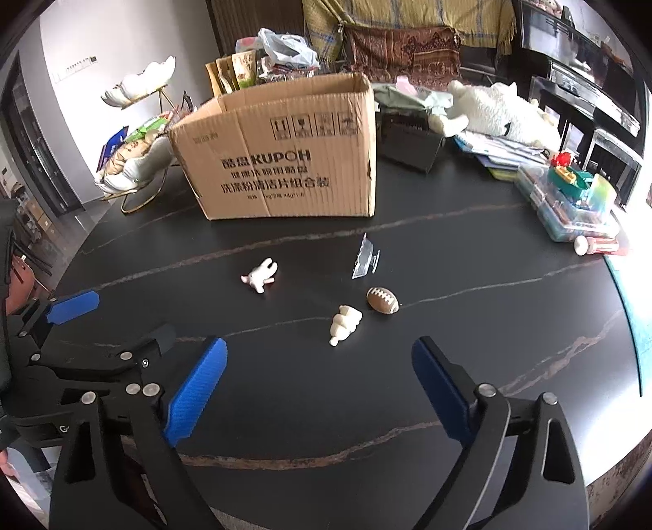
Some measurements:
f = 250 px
Point [291, 188] lies at roughly 278mm from the camera.
Point [465, 299] lies at roughly 213mm from the camera.
Point [262, 441] lies at roughly 163mm from the camera.
Point [438, 153] lies at roughly 384mm from the camera.
Point [415, 427] lies at roughly 154mm from the camera.
Point [382, 243] lies at roughly 273mm from the camera.
